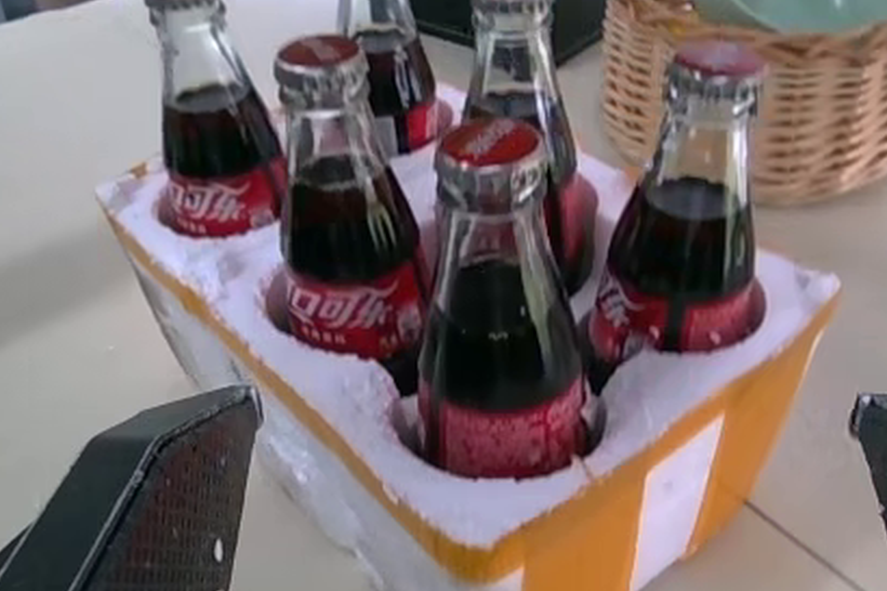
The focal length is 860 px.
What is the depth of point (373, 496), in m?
0.252
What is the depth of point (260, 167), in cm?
33.4
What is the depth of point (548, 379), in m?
0.232
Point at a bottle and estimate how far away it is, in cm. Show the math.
Location: (502, 390)
Opposite edges: (501, 120), (501, 477)
Span in pixels = 477 − 120 = 357 px
True span ≈ 9.7 cm
Depth = focal length × true span / span in pixels = 860 × 9.7 / 357 = 23.4 cm
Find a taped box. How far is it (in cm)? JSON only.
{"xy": [502, 570], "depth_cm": 22.7}
